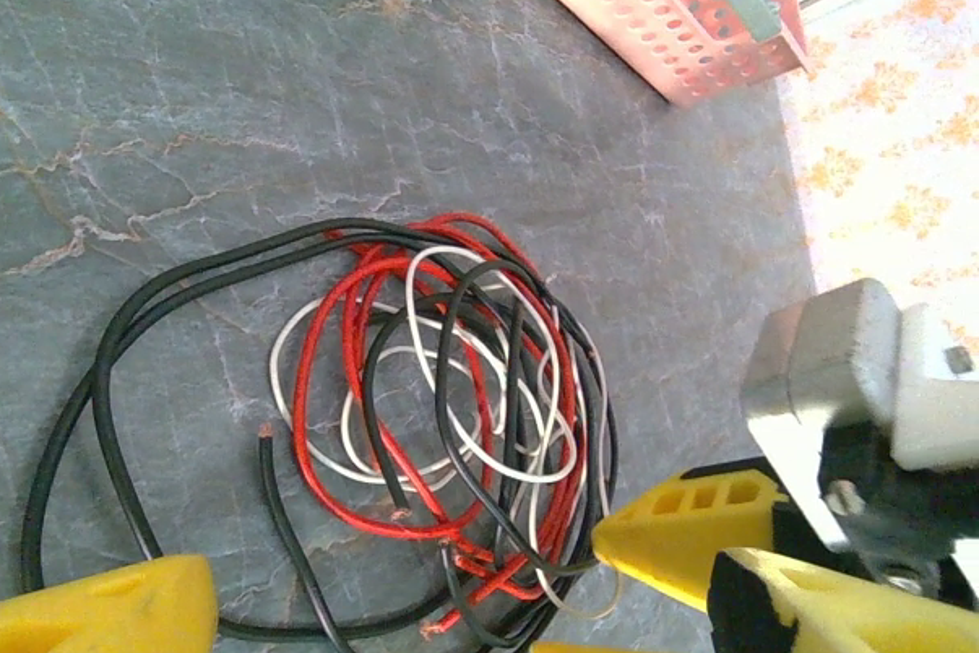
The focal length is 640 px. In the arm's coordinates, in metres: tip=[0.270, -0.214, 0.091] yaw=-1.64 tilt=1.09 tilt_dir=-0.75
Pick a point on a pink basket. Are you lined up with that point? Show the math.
Pink basket: at (656, 8)
Spot straight below the gripper: (195, 574)
Error right in the image ≈ 0.199 m
Error up in the image ≈ 0.279 m
Image right, in the arm's axes = (cos(yaw), sin(yaw)) = (cos(-1.64), sin(-1.64)) = (-0.069, -0.998)
Image up, in the arm's axes = (-sin(yaw), cos(yaw)) = (0.998, -0.069)
Move = error right × image right + error up × image up = 0.199 × (-0.069, -0.998) + 0.279 × (0.998, -0.069) = (0.265, -0.218) m
Goal = tip + move = (0.270, -0.214) + (0.265, -0.218) = (0.535, -0.432) m
Length of the move = √(0.265² + (-0.218)²) = 0.343 m
Lined up (within 0.02 m)? 0.343 ≥ 0.02, so no
